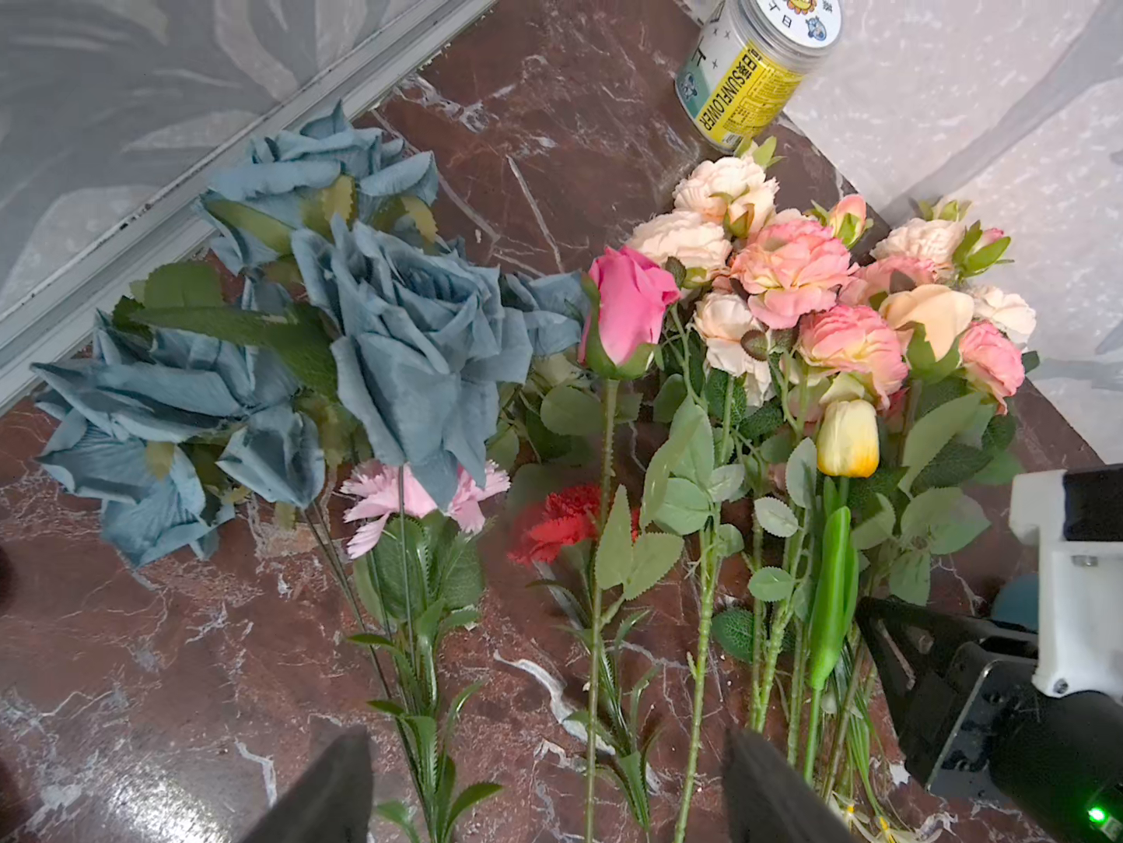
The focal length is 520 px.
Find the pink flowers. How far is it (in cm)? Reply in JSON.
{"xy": [823, 322], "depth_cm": 31.4}
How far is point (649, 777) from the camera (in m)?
0.312
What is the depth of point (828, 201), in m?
0.454
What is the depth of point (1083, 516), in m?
0.218
